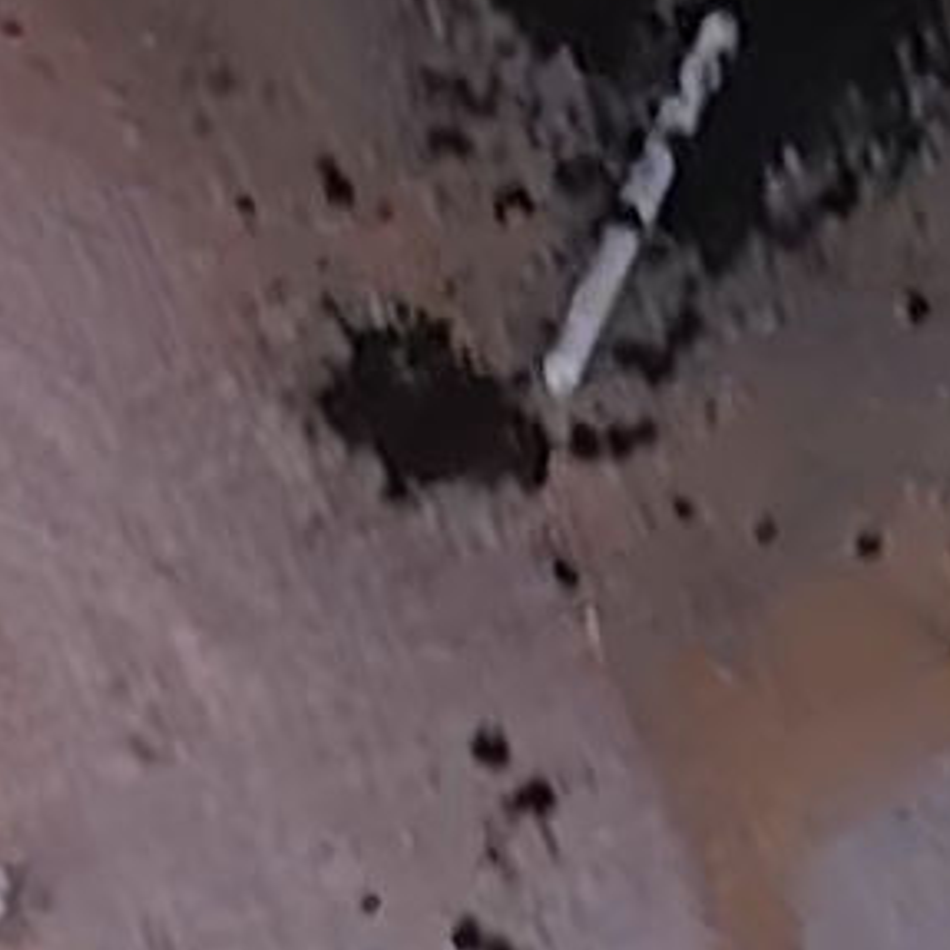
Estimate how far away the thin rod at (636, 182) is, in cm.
72.3
